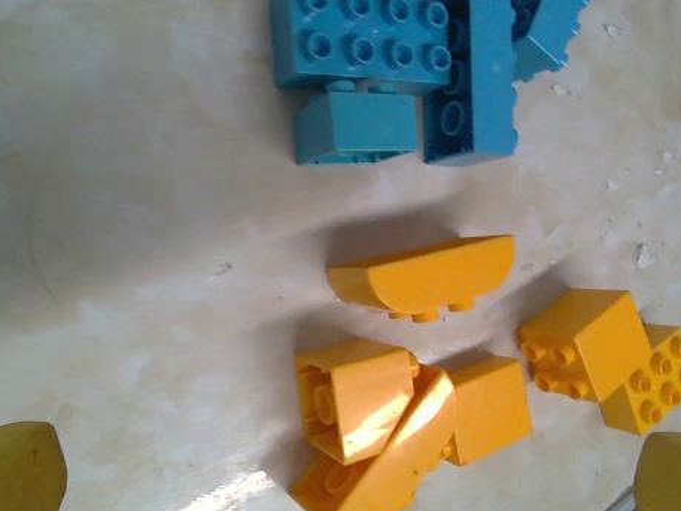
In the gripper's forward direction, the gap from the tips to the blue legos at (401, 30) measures 15.5 cm.
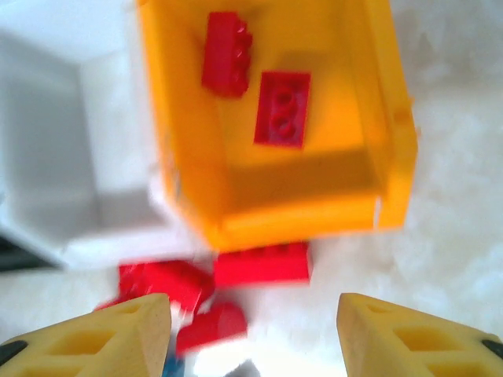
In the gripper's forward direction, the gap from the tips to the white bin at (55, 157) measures 15.0 cm.
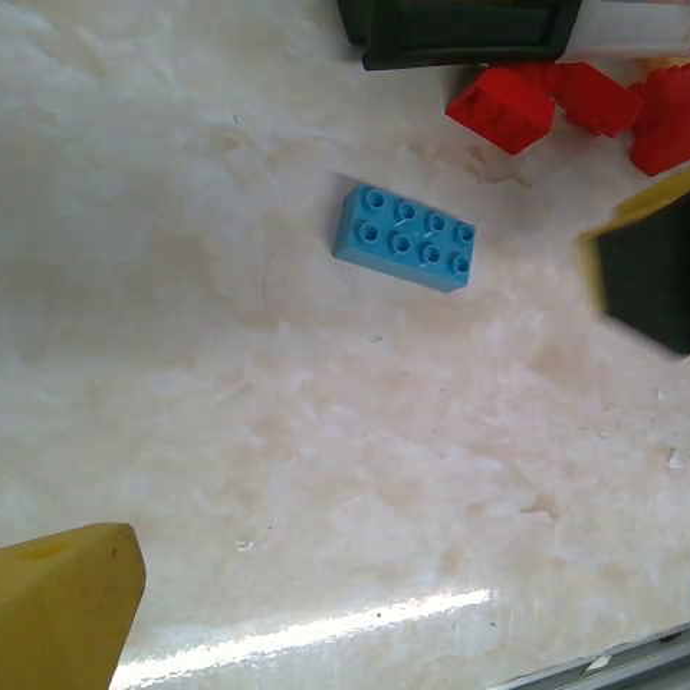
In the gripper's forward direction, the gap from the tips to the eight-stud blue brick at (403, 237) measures 18.7 cm.
